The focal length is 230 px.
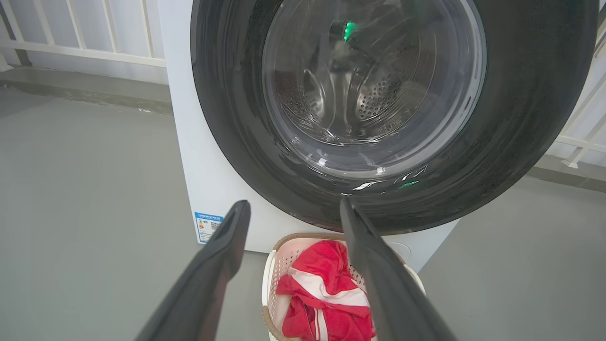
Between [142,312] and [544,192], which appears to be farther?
[544,192]

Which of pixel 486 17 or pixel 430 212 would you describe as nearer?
pixel 486 17

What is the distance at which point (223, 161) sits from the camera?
16.87 inches

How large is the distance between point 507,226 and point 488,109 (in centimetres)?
87.6

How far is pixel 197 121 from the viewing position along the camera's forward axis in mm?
377

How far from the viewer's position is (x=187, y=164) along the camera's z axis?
43.1cm

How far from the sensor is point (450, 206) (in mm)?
401

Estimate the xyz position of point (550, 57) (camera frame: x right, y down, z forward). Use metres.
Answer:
(0.308, -0.153, 0.265)

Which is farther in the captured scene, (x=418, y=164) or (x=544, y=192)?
(x=544, y=192)

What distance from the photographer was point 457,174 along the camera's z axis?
394 mm

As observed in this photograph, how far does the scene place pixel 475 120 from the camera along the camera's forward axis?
1.168ft

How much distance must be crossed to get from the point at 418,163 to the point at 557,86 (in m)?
0.205

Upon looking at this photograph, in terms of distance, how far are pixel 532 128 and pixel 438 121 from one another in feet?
0.408

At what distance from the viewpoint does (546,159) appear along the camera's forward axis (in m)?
1.195

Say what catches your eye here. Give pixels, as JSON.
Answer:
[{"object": "glass", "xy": [369, 80]}]

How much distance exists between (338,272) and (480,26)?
0.457 m

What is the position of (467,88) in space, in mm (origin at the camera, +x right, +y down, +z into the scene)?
(252, -140, 342)

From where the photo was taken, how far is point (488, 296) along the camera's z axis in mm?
640
